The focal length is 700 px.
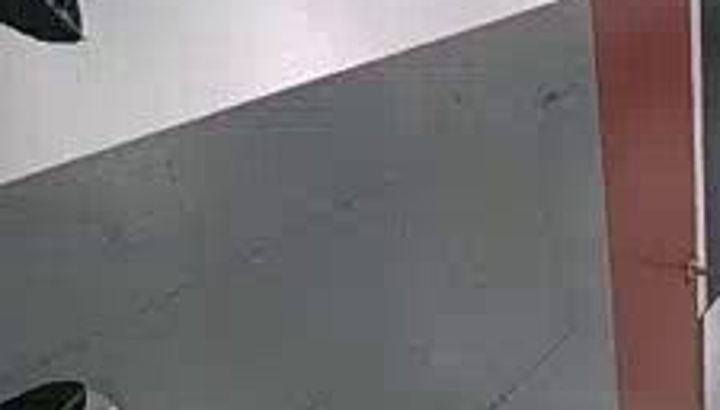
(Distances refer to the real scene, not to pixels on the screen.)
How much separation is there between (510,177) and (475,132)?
0.720 ft

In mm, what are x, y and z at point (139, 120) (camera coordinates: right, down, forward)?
(-105, -40, 330)

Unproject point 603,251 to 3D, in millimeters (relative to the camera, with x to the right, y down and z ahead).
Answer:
(865, 165, 2473)

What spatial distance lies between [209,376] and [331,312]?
0.33m

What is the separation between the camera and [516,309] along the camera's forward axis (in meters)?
2.11

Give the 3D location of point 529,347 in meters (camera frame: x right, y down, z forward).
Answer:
(0.532, 0.447, 2.182)

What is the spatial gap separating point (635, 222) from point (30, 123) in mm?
2686

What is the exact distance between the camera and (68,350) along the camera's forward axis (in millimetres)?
1148

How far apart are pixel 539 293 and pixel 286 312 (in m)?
1.01

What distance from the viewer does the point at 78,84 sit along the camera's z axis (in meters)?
0.31

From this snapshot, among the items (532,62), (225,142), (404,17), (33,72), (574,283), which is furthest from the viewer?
(574,283)

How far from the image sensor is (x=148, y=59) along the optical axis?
330 millimetres

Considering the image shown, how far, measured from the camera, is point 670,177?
2889 millimetres

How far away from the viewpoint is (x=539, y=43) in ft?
6.72

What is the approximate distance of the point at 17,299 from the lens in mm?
1084

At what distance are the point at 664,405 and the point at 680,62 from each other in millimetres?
1514

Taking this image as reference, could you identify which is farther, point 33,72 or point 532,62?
point 532,62

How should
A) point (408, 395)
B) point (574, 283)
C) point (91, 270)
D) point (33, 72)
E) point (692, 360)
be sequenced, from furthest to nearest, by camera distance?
1. point (692, 360)
2. point (574, 283)
3. point (408, 395)
4. point (91, 270)
5. point (33, 72)

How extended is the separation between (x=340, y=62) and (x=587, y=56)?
6.622 ft

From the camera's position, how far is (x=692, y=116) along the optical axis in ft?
9.81

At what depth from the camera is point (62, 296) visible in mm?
1135

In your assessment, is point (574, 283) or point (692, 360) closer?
point (574, 283)

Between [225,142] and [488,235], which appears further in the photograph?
[488,235]
